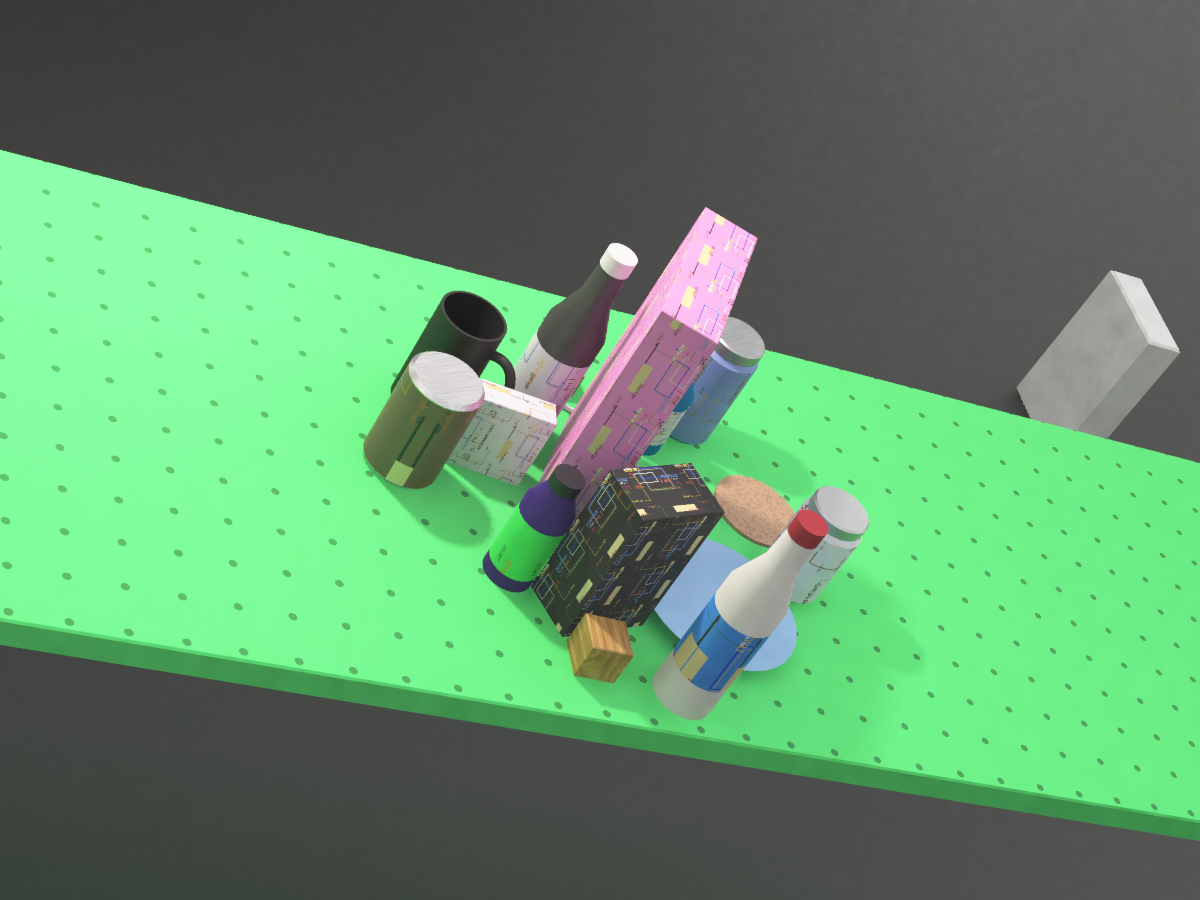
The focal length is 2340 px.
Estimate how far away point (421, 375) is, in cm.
205.9
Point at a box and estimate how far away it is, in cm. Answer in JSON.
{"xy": [656, 355], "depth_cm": 201.3}
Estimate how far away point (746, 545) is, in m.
2.301
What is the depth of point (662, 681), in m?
2.073
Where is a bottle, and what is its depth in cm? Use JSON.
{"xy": [534, 530], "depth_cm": 203.9}
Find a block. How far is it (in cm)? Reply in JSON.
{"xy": [599, 648], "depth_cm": 202.5}
